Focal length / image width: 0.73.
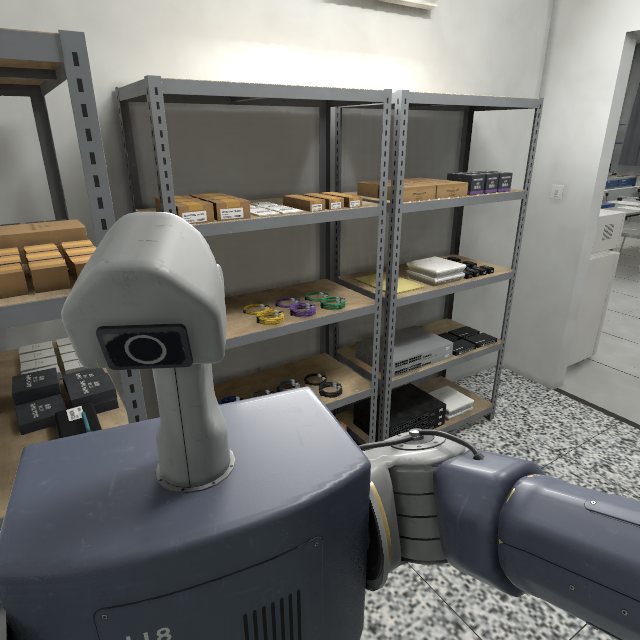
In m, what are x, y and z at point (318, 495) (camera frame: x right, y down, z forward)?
(-0.001, 0.145, 0.390)

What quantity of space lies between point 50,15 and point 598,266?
3355 millimetres

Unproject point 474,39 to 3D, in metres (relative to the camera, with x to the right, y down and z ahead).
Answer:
(0.818, -1.486, 2.499)

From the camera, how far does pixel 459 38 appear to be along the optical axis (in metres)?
2.44

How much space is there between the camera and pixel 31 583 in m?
0.33

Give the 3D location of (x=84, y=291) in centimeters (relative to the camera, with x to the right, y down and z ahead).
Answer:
(-12.7, -1.5, 25.5)

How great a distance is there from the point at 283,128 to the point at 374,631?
202.1cm

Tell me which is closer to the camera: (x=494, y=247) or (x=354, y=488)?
(x=354, y=488)

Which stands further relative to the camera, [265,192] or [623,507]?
[265,192]

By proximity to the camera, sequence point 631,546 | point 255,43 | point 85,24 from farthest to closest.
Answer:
point 255,43 > point 85,24 > point 631,546

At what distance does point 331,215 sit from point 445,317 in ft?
4.99

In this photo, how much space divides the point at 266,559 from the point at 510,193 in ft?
7.70

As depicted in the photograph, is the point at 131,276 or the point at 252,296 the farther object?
the point at 252,296

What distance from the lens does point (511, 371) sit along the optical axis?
349.2 cm

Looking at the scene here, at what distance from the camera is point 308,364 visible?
2.46 meters

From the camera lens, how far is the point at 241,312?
6.492 feet

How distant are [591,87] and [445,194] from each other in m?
1.32

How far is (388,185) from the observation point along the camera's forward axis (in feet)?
6.78

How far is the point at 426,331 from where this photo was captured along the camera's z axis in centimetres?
263.8

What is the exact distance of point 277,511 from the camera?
0.37 meters

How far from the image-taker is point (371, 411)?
2278 millimetres

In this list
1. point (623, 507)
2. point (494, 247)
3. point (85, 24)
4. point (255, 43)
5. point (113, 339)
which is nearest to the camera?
point (113, 339)

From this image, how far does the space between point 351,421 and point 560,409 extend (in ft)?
4.54
